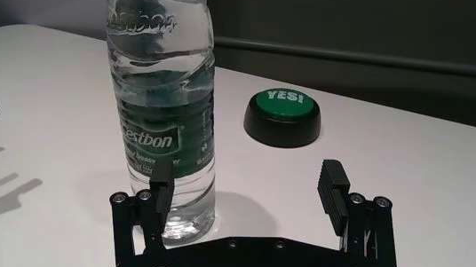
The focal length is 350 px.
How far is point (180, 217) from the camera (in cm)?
25.6
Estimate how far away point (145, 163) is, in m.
0.23
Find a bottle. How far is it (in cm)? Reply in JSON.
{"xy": [160, 24], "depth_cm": 18.1}
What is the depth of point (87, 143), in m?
0.39
